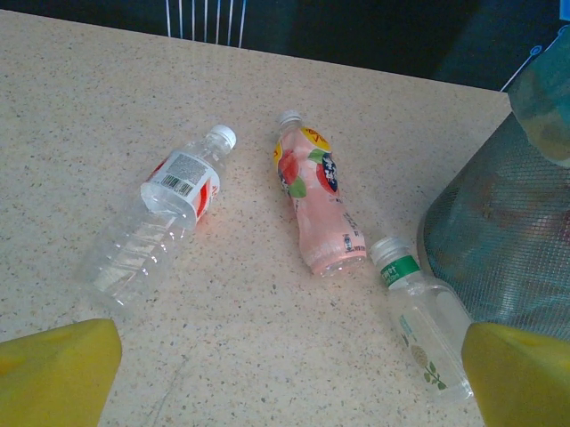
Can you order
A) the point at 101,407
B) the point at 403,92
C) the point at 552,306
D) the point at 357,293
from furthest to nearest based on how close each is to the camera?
the point at 403,92 > the point at 357,293 > the point at 552,306 > the point at 101,407

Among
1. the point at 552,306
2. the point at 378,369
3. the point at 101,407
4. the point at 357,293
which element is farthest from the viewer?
the point at 357,293

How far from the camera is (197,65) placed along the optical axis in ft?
1.701

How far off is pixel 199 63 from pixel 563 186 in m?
0.477

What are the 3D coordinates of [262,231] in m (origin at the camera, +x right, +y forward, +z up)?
(-0.026, 0.392, -0.021)

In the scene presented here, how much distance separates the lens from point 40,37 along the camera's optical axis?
48.0 centimetres

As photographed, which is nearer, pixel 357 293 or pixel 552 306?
pixel 552 306

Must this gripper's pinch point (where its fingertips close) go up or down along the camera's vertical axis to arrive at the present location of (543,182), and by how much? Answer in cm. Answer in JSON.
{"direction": "up", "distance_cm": 5.7}

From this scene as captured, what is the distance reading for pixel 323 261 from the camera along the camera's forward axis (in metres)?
0.338

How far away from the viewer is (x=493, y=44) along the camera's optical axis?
1.902 feet

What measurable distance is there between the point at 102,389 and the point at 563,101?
28.9cm

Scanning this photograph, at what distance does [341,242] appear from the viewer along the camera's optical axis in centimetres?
33.5

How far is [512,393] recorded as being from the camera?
7.4 cm

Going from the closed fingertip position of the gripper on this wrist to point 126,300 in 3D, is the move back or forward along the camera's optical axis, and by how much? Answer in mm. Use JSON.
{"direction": "forward", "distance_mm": 197}

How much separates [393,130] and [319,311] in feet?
1.042

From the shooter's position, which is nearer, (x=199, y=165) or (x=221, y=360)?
(x=221, y=360)

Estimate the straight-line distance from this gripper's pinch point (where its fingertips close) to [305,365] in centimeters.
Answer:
25.7

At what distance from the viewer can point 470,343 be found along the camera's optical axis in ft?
0.294

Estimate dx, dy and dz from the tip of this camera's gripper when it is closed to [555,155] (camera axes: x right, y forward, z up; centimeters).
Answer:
(17.2, 12.7, 7.1)

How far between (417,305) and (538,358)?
27.8cm

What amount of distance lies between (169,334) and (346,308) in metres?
0.177

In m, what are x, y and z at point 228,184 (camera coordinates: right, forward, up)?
(-0.068, 0.416, 0.034)

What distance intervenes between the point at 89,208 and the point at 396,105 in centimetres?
47.4

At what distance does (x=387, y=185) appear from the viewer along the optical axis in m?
0.469

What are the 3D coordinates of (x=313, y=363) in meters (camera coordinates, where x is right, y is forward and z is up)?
(0.027, 0.328, -0.143)

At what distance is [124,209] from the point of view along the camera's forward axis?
0.369 m

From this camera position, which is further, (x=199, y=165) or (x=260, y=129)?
(x=260, y=129)
